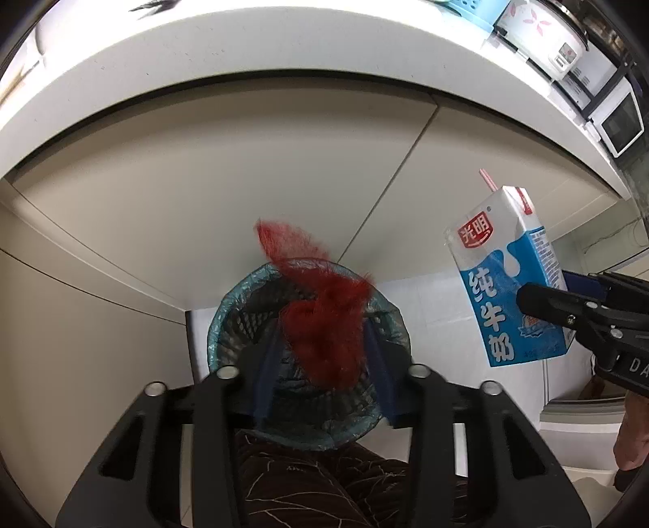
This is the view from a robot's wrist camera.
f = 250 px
Can you tell me which is farther away, point <468, 78> or point <253, 405>?
1) point <253, 405>
2) point <468, 78>

2

Estimate how far from the lens point <461, 225> is.
1) 39.3 cm
2) 14.9 cm
3) 9.2 cm
4) 24.2 cm

2

What's the z-distance of point <501, 258> from the camera?
1) 12.4 cm
2) 19.0 cm
3) 29.2 cm

1

Estimate the distance from the camera to point <258, 160>.
1) 18.5 cm
2) 39.7 cm

1

I'd like to know the distance between point <461, 225> and point <258, 160>.
1) 16.1 cm
2) 9.1 cm

1

So how far away from us is point <338, 120> in this picture?
1) 7.8 cm
2) 32.4 cm
3) 15.9 cm
4) 66.0 cm

3

distance camera point <268, 112>
1) 7.2 cm
2) 14.0 cm

2

